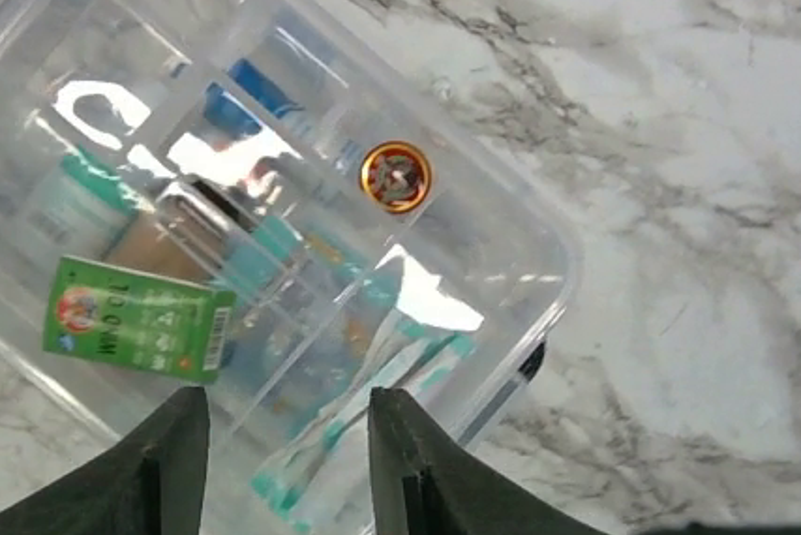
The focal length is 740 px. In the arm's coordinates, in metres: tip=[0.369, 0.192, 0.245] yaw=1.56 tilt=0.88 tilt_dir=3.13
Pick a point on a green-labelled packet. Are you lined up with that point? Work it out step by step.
Green-labelled packet: pixel (134, 320)
Spot straight below the gripper: (302, 348)
Error right in the image ~ -0.055 m
Error up in the image ~ 0.015 m
Image right, in the arm's axes = (cos(yaw), sin(yaw)) = (cos(1.56), sin(1.56)) = (0.011, 1.000)
Image up, in the arm's axes = (-sin(yaw), cos(yaw)) = (-1.000, 0.011)
Move = error right * image right + error up * image up = -0.055 * (0.011, 1.000) + 0.015 * (-1.000, 0.011) = (-0.016, -0.055) m
New position = tip + move = (0.369, 0.192) + (-0.016, -0.055) = (0.353, 0.137) m
Distance to move = sqrt((-0.016)**2 + (-0.055)**2) = 0.057 m
Lined up (within 0.02 m)? 0.057 >= 0.02, so no
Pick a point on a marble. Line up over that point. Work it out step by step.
Marble: pixel (670, 32)
Spot straight below the gripper: (302, 348)
Error right in the image ~ 0.187 m
Error up in the image ~ 0.157 m
Image right, in the arm's axes = (cos(yaw), sin(yaw)) = (cos(1.56), sin(1.56)) = (0.011, 1.000)
Image up, in the arm's axes = (-sin(yaw), cos(yaw)) = (-1.000, 0.011)
Move = error right * image right + error up * image up = 0.187 * (0.011, 1.000) + 0.157 * (-1.000, 0.011) = (-0.155, 0.189) m
New position = tip + move = (0.369, 0.192) + (-0.155, 0.189) = (0.214, 0.381) m
Distance to move = sqrt((-0.155)**2 + 0.189**2) = 0.244 m
Lined up before moving (within 0.02 m)? 0.244 >= 0.02, so no
